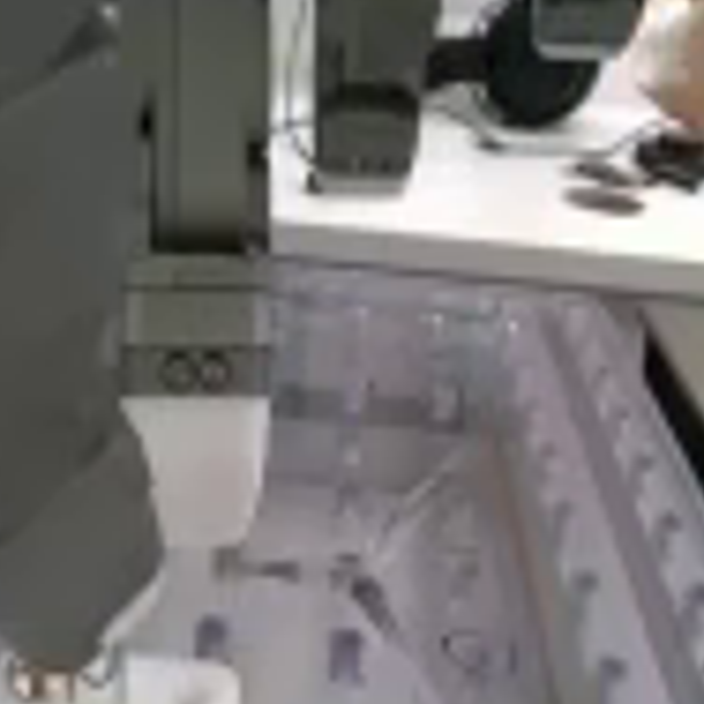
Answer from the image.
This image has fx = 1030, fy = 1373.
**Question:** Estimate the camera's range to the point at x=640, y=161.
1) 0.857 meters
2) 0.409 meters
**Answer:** 1) 0.857 meters

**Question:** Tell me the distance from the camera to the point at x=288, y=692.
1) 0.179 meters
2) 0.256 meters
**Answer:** 1) 0.179 meters

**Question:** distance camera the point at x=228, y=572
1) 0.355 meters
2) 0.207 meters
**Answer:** 2) 0.207 meters

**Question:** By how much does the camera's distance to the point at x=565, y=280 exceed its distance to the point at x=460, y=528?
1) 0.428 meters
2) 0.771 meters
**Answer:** 1) 0.428 meters

